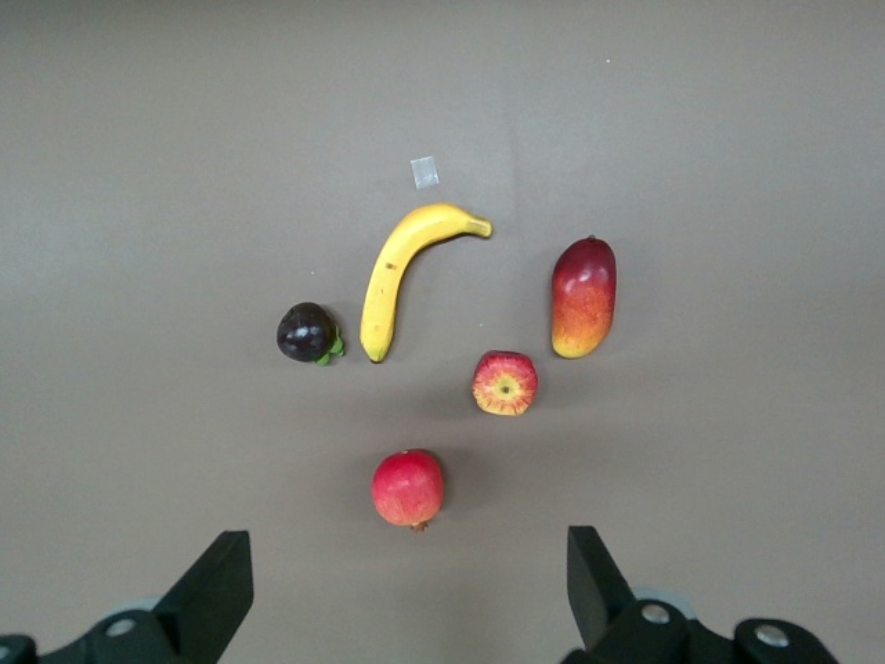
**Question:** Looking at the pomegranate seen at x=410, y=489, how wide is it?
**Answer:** approximately 8 centimetres

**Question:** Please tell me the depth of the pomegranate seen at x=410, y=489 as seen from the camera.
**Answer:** approximately 55 centimetres

